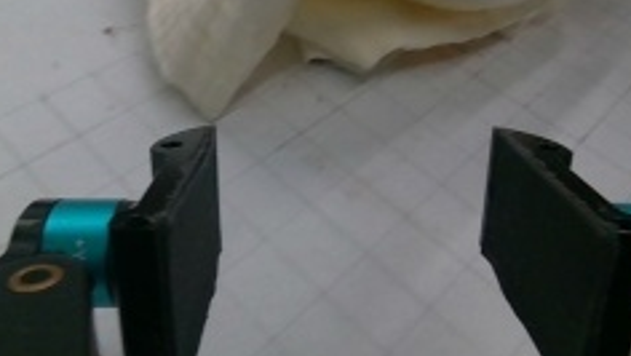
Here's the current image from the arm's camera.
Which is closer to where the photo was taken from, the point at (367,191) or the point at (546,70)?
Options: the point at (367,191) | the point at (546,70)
the point at (367,191)
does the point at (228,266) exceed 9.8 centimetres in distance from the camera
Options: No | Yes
Yes
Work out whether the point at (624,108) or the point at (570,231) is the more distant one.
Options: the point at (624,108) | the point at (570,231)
the point at (624,108)
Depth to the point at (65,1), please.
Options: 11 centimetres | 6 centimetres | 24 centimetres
24 centimetres
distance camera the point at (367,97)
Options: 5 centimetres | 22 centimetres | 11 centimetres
22 centimetres
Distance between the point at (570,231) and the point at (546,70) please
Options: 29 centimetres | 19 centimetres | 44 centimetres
19 centimetres
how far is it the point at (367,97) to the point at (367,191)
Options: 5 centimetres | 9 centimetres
5 centimetres
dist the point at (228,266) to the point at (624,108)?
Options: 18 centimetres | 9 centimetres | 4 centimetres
18 centimetres
